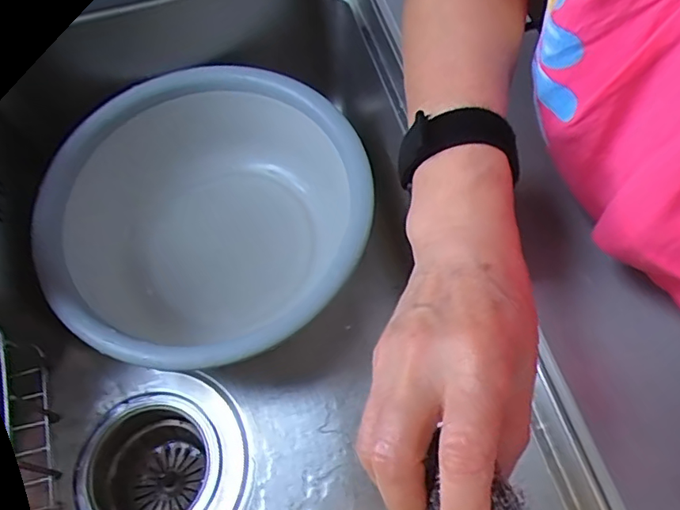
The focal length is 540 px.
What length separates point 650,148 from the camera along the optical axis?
9.57 inches

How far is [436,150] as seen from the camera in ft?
0.894

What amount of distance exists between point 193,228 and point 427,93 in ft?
1.402

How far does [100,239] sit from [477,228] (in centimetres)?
48.2

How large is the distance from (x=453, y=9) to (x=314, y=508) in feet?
1.402

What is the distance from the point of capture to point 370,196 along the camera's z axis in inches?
19.89

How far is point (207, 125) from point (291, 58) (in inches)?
6.73

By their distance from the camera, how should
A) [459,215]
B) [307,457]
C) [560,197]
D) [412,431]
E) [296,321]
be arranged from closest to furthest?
[412,431], [459,215], [560,197], [296,321], [307,457]

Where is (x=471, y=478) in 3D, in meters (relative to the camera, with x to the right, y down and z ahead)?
(0.044, 0.075, 0.182)

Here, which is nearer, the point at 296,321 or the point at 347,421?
the point at 296,321

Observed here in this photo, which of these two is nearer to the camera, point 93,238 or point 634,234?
point 634,234

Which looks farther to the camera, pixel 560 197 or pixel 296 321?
pixel 296 321

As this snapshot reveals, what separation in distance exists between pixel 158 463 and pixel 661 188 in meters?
0.566

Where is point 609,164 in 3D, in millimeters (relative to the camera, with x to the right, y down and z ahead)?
(143, -48, 285)

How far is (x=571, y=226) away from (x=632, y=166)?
11.5cm

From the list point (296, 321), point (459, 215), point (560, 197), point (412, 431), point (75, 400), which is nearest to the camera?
point (412, 431)

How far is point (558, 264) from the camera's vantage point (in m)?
0.359

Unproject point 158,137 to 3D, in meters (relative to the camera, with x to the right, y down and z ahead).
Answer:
(-0.209, -0.135, 0.621)

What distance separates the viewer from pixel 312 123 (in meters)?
0.567

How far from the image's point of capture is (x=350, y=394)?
1.792ft

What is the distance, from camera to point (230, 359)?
0.460m

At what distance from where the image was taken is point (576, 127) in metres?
0.275

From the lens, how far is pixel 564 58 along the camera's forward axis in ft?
0.838
